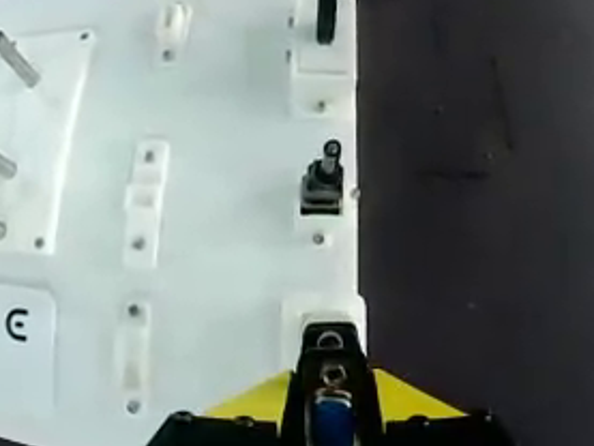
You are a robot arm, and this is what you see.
Find the distance between the small plug seen at (327,432) and the surface at (316,97). Answer in centimeters. Number only. 15.0
What's the distance to the surface at (560,311) from the camera position? Answer in centimeters. Number only. 19.7
Checking: how far is the surface at (365,204) from my camera right now? Answer in centimeters. Number only. 20.7
Could you figure out which of the surface at (451,288) and the small plug seen at (327,432) is farther away? surface at (451,288)
